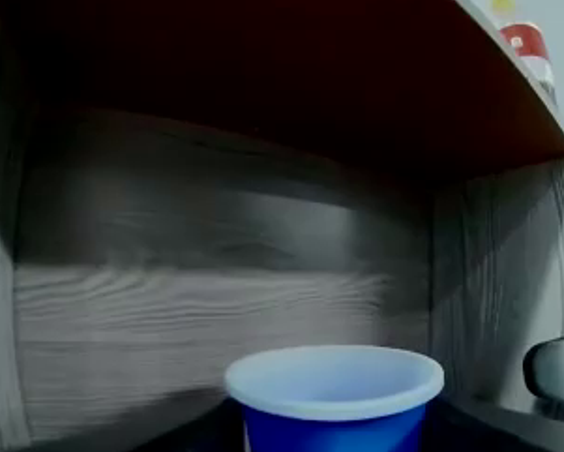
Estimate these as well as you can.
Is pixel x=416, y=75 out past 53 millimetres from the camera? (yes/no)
yes

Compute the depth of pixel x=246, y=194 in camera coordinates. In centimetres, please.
17.6 centimetres

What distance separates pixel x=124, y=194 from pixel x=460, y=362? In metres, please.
0.272 metres

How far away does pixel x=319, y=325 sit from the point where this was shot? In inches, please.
7.2 inches

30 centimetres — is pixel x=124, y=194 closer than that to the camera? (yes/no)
yes

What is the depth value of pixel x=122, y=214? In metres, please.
0.146 metres

